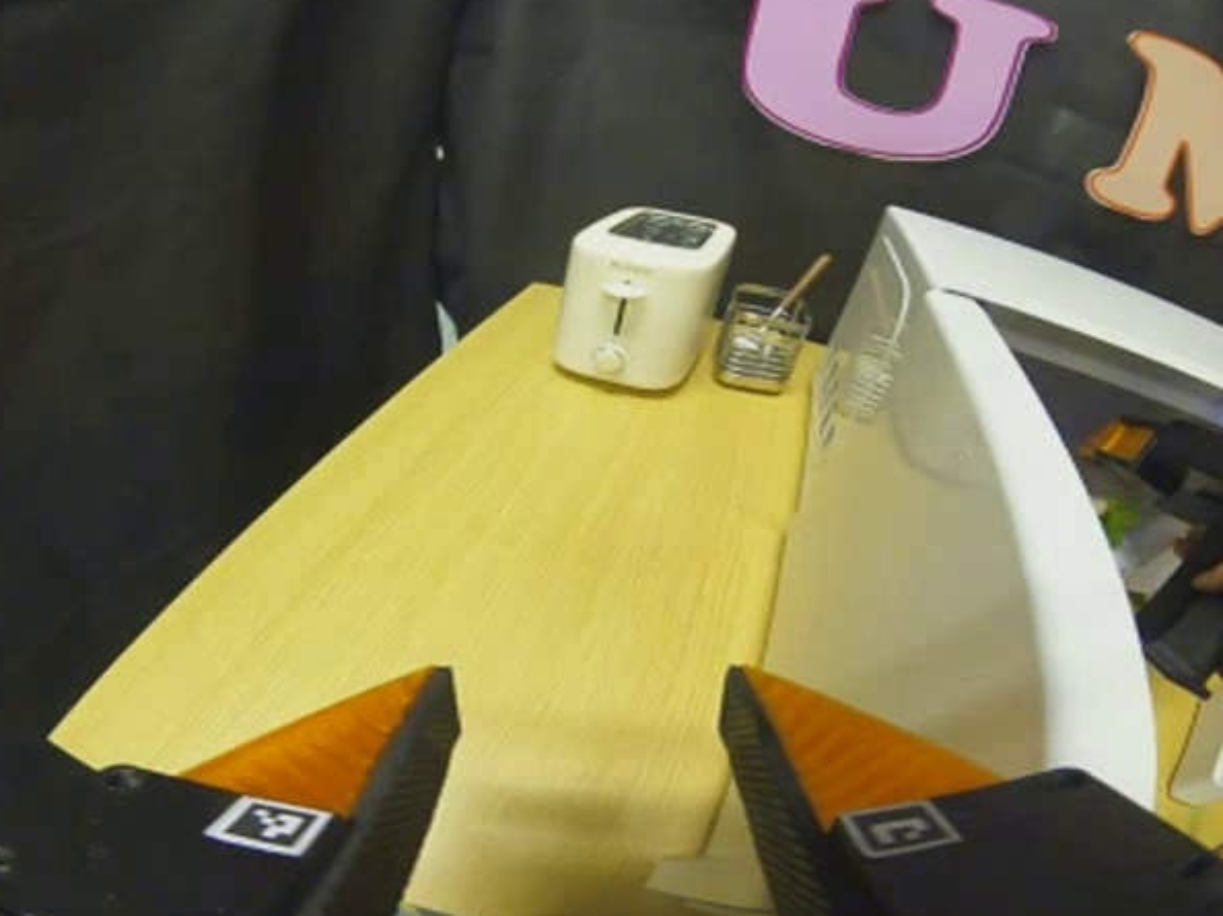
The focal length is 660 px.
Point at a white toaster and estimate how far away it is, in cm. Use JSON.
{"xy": [647, 258], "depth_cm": 53.9}
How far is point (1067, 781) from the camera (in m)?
0.067
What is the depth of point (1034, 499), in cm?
16.5
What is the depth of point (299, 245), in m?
0.593
